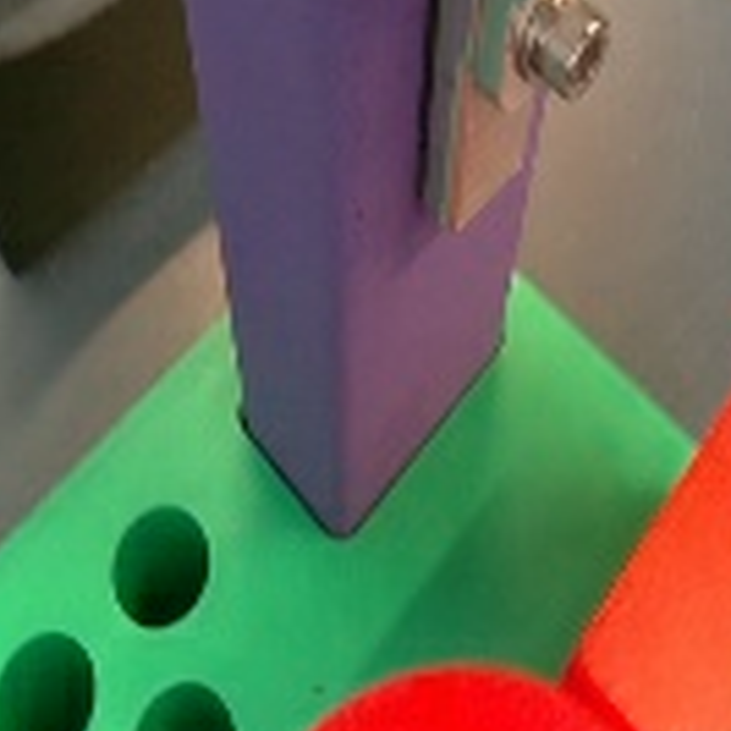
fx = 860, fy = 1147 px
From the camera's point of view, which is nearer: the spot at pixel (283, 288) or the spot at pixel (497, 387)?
the spot at pixel (283, 288)
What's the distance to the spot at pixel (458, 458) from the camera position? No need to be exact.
approx. 9 in
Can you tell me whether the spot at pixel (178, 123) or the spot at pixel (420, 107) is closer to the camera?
the spot at pixel (420, 107)
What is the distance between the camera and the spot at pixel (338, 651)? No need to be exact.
approx. 8 in
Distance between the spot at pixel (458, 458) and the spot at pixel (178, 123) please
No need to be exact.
approx. 6 in
